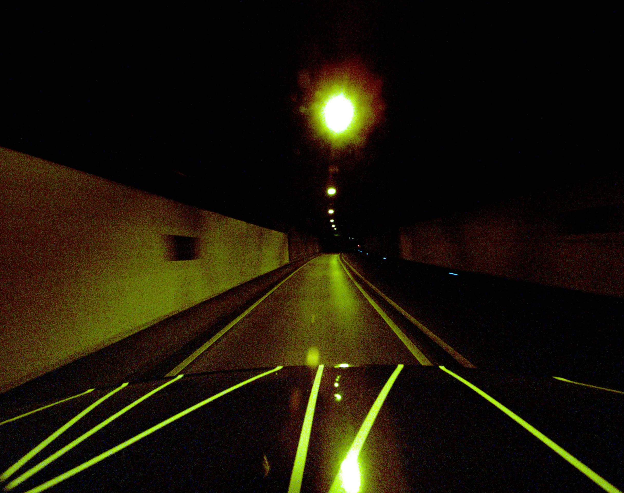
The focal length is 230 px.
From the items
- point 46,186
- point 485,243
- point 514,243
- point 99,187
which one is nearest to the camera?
point 46,186

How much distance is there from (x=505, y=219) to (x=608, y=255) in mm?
3045

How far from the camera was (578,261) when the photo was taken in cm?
542

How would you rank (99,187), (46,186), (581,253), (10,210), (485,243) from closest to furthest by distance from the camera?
(10,210), (46,186), (99,187), (581,253), (485,243)

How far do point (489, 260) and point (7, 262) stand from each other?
11561 millimetres

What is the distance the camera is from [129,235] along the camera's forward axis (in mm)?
4308

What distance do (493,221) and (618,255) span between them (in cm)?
371

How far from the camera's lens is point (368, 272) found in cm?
1400

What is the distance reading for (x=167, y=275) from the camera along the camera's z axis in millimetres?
5198

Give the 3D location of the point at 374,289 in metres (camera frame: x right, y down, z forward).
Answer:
(2.35, 1.59, 8.59)

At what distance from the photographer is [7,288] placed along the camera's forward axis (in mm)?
2674

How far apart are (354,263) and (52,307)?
61.1 feet

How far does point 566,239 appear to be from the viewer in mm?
5654

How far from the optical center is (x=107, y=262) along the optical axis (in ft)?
12.6

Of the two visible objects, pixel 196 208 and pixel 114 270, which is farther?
pixel 196 208

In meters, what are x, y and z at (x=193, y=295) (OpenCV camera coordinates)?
(-3.01, 1.25, 6.11)

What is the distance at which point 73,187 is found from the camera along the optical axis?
135 inches

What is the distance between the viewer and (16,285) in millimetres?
2750

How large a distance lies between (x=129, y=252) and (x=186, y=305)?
1.99 meters

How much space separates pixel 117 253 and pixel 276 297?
4.67 meters

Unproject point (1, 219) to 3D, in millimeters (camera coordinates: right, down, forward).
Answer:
(-3331, -294, 2675)

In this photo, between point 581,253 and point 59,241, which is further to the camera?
point 581,253
